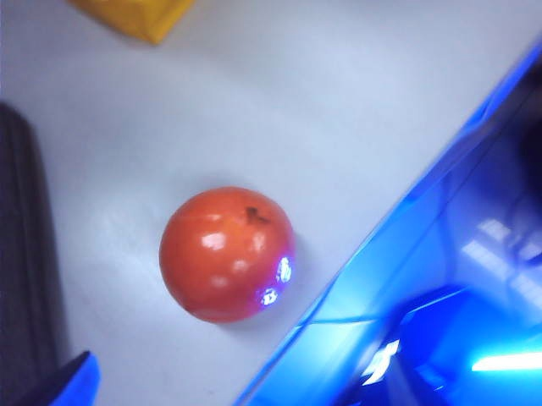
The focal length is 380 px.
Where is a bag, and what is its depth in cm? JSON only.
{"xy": [136, 15], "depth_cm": 29.2}
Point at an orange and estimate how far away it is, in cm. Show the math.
Pixel: (227, 255)
Edges: (163, 275), (293, 232)
Size in the image = √((293 - 163)² + (275 - 232)²) = 137 px
True size ≈ 7.4 cm
Depth = focal length × true size / size in the image = 380 × 7.4 / 137 = 20.5 cm
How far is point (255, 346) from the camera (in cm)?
24.5
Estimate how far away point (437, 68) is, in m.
0.315
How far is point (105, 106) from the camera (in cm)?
29.9
